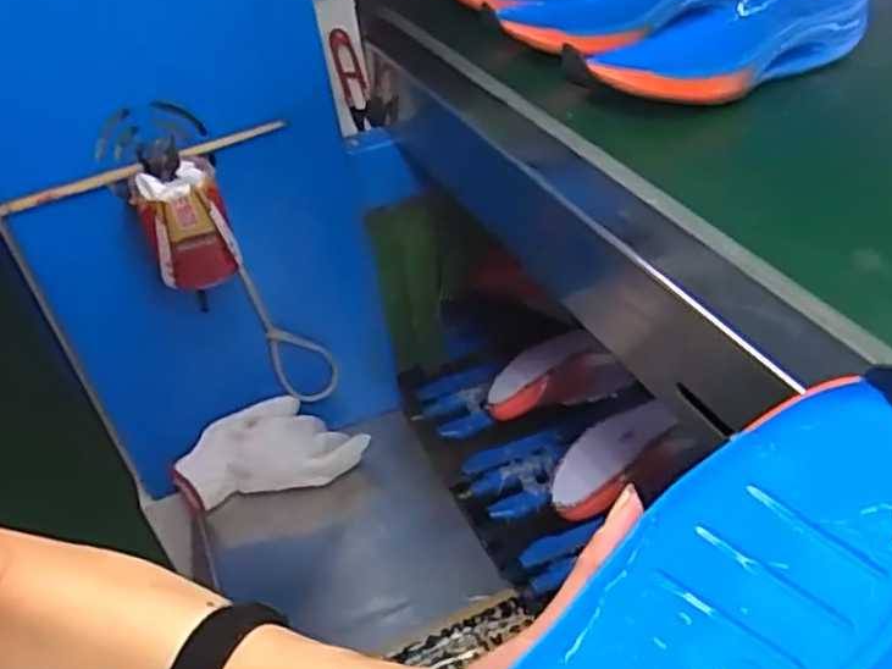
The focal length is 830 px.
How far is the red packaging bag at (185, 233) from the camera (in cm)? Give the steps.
Endpoints: (180, 160), (221, 284)
Physical size ≈ 10.6 cm
Apparent size = √((221 - 180)² + (284 - 160)²) = 131 px
Distance from the camera = focal length × physical size / apparent size = 830 × 10.6 / 131 = 67.2 cm
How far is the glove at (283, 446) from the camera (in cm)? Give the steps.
Endpoints: (174, 479), (370, 436)
Physical size ≈ 20.2 cm
Apparent size = √((370 - 174)² + (479 - 436)²) = 201 px
Distance from the camera = focal length × physical size / apparent size = 830 × 20.2 / 201 = 83.4 cm
